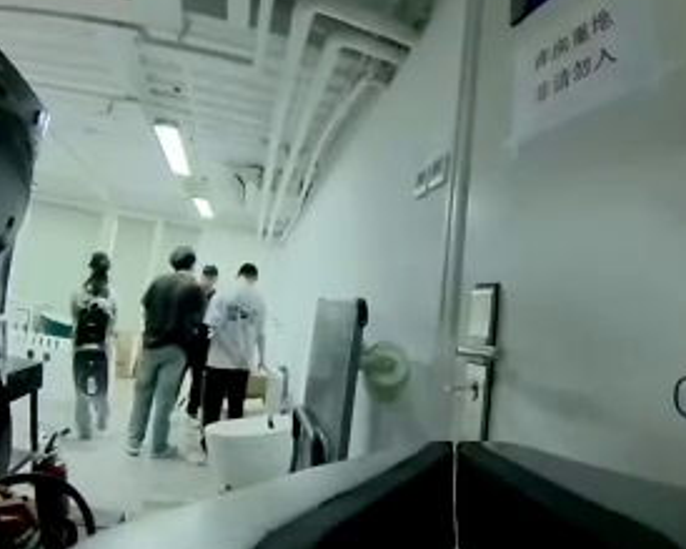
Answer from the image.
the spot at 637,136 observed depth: 0.4 metres
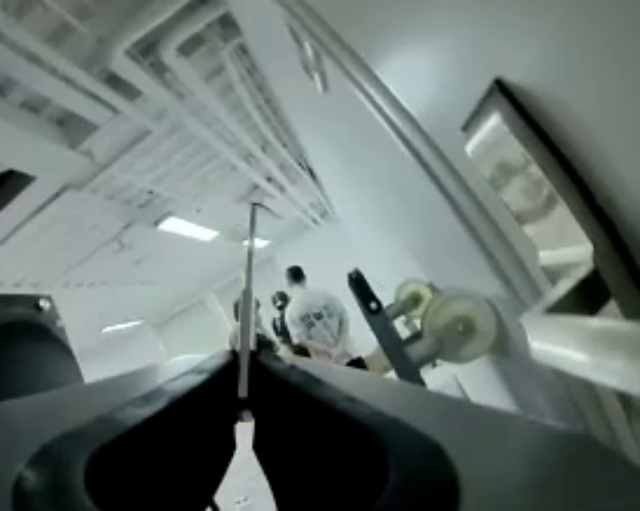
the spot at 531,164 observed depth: 0.2 metres
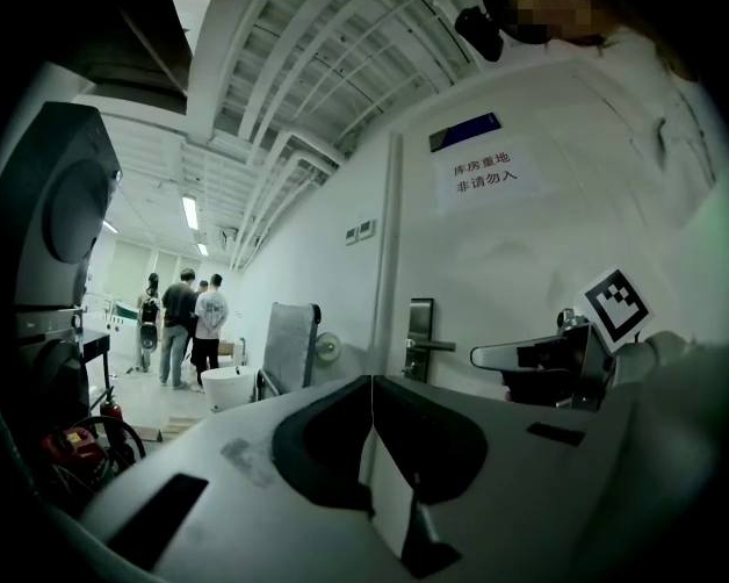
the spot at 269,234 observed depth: 2.6 metres
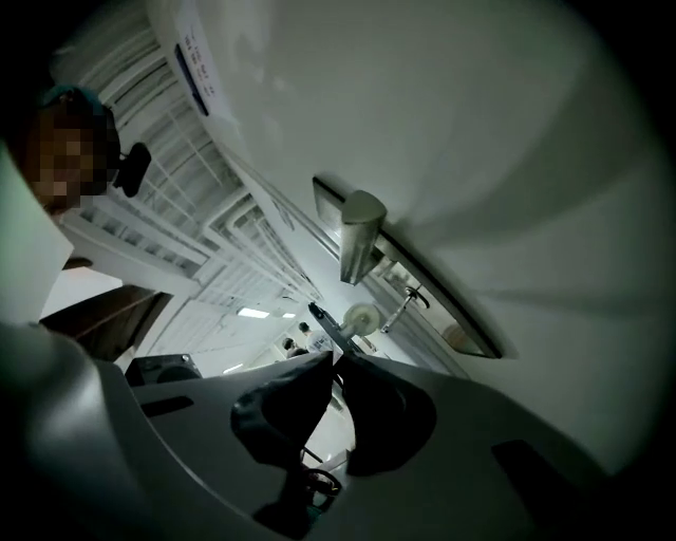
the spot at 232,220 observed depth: 1.2 metres
